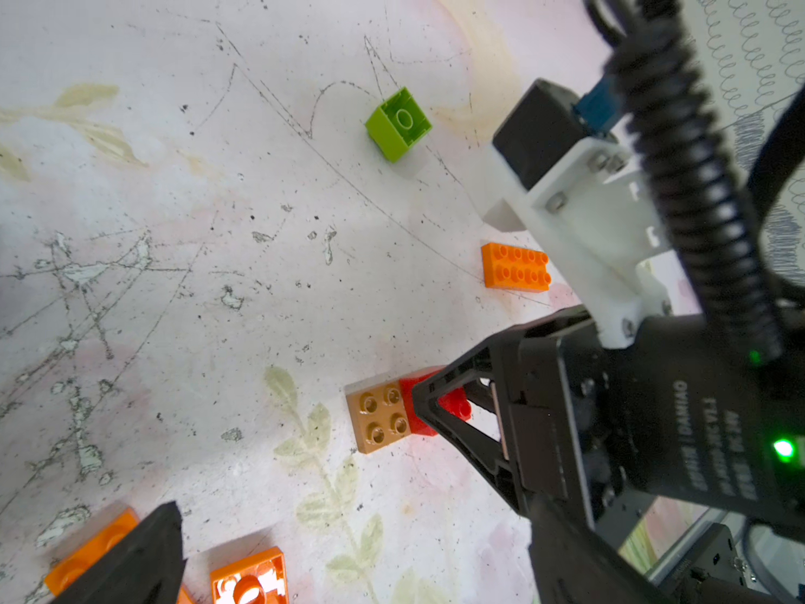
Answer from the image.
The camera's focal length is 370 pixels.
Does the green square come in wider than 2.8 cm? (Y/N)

Y

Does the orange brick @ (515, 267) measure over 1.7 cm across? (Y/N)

Y

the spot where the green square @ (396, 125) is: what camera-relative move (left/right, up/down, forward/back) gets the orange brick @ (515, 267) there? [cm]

left by 10 cm / up by 8 cm / back by 4 cm

